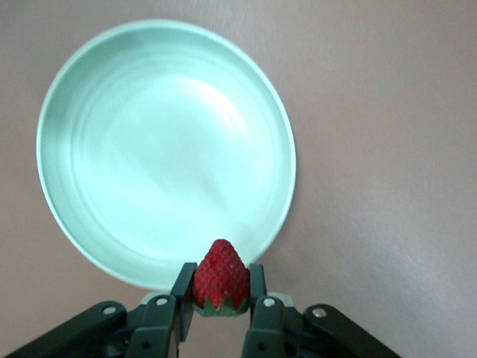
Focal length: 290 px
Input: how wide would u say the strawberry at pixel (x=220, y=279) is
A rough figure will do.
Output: 3 cm
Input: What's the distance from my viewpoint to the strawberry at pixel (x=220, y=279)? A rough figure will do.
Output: 13 cm
